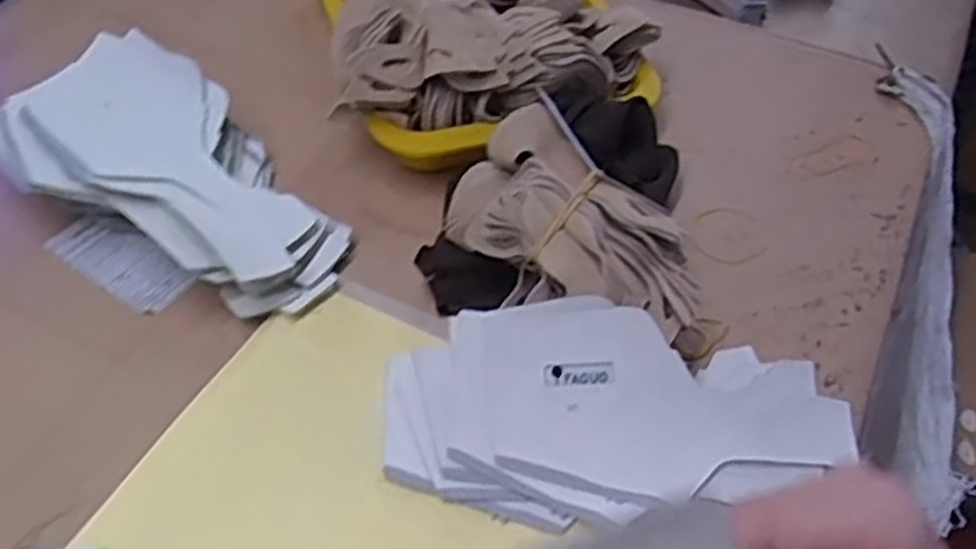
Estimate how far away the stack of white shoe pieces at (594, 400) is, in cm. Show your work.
Edges: (385, 455), (849, 406)
Actual span ≈ 23.4 cm
Span in the image = √((849 - 385)² + (455 - 406)²) = 467 px
Focal length ≈ 860 px
Distance from the camera = focal length · actual span / span in the image = 860 · 23.4 / 467 = 43.1 cm
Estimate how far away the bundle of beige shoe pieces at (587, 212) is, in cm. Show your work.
Edges: (487, 154), (703, 348)
Actual span ≈ 15.6 cm
Span in the image = √((703 - 487)² + (348 - 154)²) = 290 px
Distance from the camera = focal length · actual span / span in the image = 860 · 15.6 / 290 = 46.3 cm
